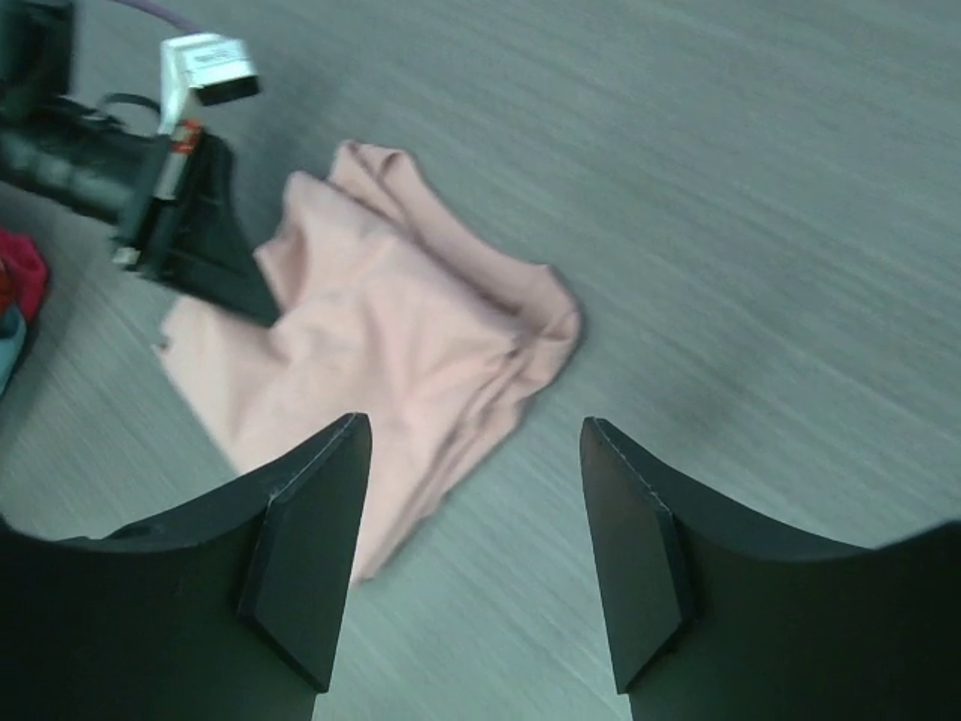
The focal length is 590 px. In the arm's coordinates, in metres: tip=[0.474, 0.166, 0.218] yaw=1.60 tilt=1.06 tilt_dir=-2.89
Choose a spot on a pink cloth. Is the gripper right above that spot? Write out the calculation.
Pink cloth: pixel (412, 326)
Going straight down, the gripper lands at: (605, 439)
Offset right in the image ≈ -0.108 m
Offset up in the image ≈ 0.066 m
Image right, in the arm's axes = (cos(yaw), sin(yaw)) = (cos(1.60), sin(1.60)) = (-0.029, 1.000)
Image up, in the arm's axes = (-sin(yaw), cos(yaw)) = (-1.000, -0.029)
Move = offset right × image right + offset up × image up = -0.108 × (-0.029, 1.000) + 0.066 × (-1.000, -0.029) = (-0.063, -0.110) m
Target = tip + move = (0.474, 0.166) + (-0.063, -0.110) = (0.411, 0.056) m
Distance to move = √((-0.063)² + (-0.110)²) = 0.127 m
Lined up (within 0.02 m)? 0.127 ≥ 0.02, so no
